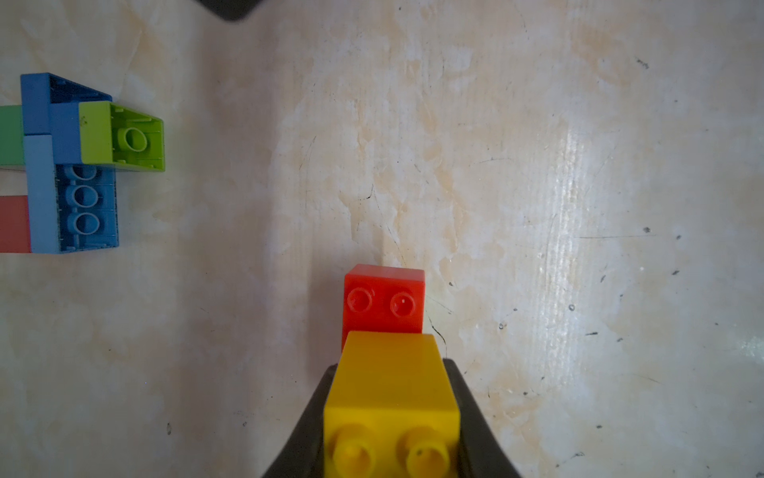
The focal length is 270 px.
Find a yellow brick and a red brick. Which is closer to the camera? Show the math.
Yellow brick: at (390, 397), depth ≈ 6.8 cm
Red brick: at (384, 299), depth ≈ 10.1 cm
Compare the depths: 6.8 < 10.1
Closer to the camera: yellow brick
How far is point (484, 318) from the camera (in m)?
0.157
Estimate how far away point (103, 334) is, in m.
0.190
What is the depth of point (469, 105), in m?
0.152
